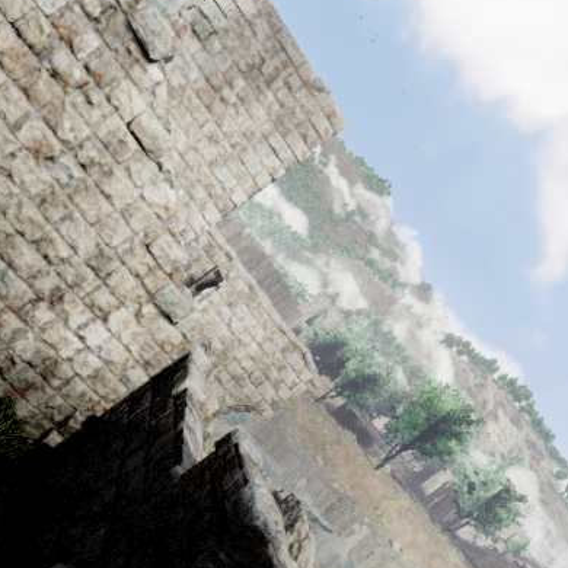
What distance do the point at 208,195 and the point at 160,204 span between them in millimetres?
4767

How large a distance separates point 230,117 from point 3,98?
6311 millimetres

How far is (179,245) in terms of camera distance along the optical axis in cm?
809

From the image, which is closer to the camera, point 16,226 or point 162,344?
point 16,226

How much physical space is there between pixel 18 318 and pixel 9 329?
0.25 m

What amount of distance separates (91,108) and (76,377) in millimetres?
4537

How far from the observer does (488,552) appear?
54.7 metres

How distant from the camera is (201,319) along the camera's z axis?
14.0m

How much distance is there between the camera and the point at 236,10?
12007 millimetres

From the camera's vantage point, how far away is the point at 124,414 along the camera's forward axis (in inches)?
312

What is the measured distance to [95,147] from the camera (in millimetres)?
7340

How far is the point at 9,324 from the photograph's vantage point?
7641 mm

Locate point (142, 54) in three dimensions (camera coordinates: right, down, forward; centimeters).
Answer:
(-217, -347, 720)

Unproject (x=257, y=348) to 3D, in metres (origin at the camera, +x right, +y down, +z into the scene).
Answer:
(-0.86, 2.04, 14.43)

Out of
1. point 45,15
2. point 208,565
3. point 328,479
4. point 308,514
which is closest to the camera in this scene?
point 208,565

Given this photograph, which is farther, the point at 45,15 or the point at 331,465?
the point at 331,465

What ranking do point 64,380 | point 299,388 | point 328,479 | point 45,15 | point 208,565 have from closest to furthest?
point 208,565, point 45,15, point 64,380, point 299,388, point 328,479

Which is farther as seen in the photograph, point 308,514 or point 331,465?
point 331,465

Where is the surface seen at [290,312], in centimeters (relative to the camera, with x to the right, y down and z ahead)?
(62, 310, 4960)

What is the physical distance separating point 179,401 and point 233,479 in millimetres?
3079

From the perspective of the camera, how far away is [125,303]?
8085mm

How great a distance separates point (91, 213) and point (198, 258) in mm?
6257

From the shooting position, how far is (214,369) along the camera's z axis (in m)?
14.3
